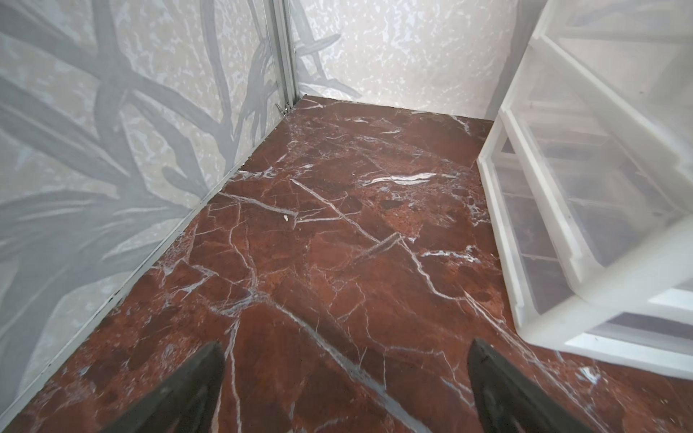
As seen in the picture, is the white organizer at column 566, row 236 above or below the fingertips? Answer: above
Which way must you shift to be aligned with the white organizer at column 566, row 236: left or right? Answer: right
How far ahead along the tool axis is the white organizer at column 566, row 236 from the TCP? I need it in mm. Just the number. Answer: 73
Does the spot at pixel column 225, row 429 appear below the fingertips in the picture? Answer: yes
